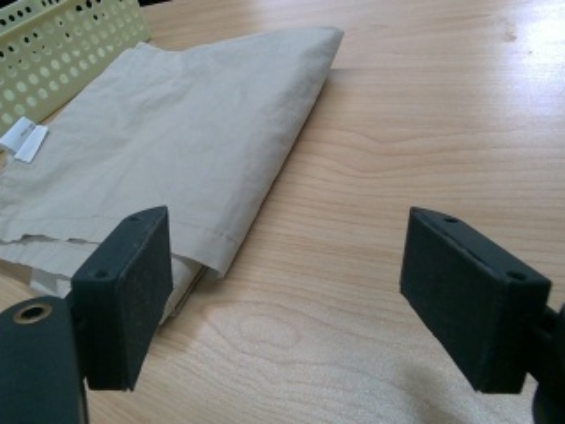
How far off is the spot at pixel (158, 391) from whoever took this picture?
Roughly 13.8 cm
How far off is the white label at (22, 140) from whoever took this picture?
Roughly 24.0 cm
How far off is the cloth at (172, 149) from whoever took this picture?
Roughly 21.5 cm
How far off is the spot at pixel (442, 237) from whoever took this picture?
Roughly 8.6 cm
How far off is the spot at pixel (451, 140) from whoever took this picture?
Roughly 20.0 cm
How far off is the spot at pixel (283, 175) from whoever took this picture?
Roughly 21.1 cm
